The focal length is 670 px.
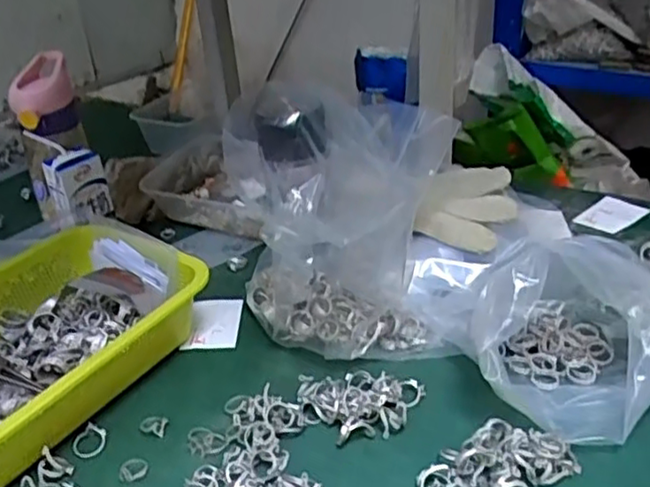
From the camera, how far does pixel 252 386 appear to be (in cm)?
56.8

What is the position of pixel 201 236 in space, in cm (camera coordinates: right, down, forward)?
(-14.8, -0.8, 79.5)

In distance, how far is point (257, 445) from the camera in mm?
493

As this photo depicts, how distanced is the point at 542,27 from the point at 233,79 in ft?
4.60

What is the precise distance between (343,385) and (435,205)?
9.64 inches

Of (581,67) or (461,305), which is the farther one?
(581,67)

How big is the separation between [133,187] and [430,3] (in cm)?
43.5

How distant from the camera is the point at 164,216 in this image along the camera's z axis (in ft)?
2.76

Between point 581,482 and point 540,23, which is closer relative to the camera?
point 581,482

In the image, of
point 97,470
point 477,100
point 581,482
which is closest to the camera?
point 581,482

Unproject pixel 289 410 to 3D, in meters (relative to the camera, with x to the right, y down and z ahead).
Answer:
(-0.028, 0.131, 0.523)

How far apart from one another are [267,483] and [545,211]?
1.497 ft

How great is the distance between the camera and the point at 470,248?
665 millimetres

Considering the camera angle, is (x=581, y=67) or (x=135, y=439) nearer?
(x=135, y=439)

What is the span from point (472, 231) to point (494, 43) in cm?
146.9

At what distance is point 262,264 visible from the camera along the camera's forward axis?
649 mm

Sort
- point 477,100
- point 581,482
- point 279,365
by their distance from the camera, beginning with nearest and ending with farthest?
point 581,482
point 279,365
point 477,100

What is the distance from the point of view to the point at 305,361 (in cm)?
58.3

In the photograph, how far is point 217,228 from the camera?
2.656 ft

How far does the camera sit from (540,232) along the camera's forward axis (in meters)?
0.69

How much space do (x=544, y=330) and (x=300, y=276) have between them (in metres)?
0.23

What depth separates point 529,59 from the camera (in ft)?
6.81

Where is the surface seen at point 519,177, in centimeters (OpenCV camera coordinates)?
(48.0, -16.4, 163.7)
